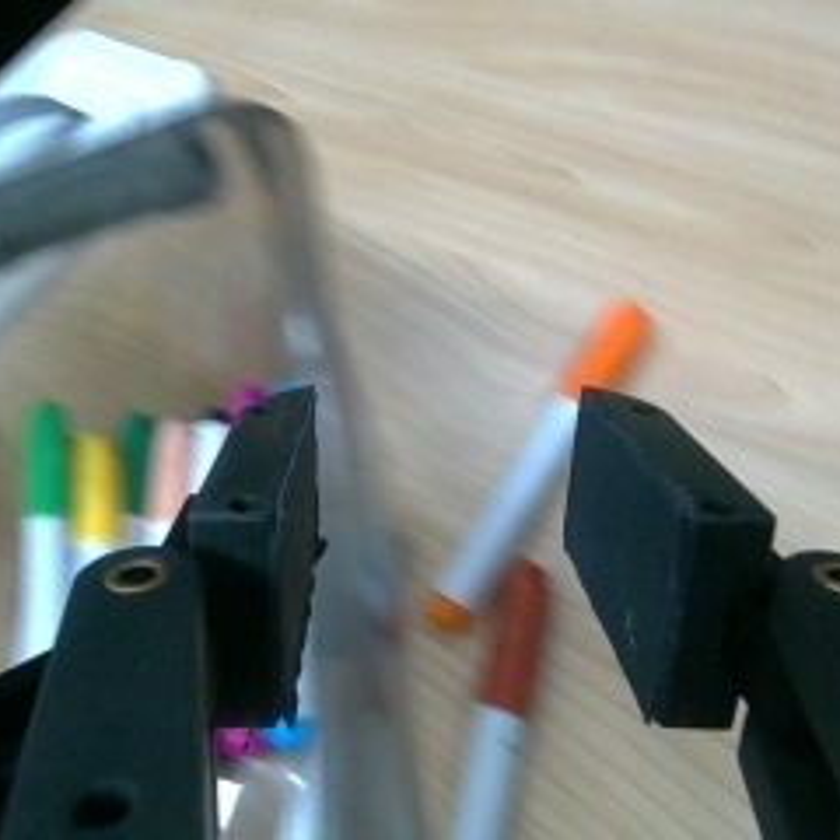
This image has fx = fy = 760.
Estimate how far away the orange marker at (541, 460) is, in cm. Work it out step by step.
True size ~ 13.4 cm
Edges: (440, 628), (635, 305)
Size in the image = sqrt((635 - 440)**2 + (628 - 305)**2) = 377 px
Distance = focal length * true size / size in the image = 760 * 13.4 / 377 = 27.0 cm
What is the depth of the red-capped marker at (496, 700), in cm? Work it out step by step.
True size ~ 1.6 cm
Edges: (476, 697), (531, 707)
Size in the image = sqrt((531 - 476)**2 + (707 - 697)**2) = 56 px
Distance = focal length * true size / size in the image = 760 * 1.6 / 56 = 21.7 cm
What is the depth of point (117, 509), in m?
0.280
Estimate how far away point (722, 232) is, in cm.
29.5
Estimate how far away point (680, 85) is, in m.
0.337
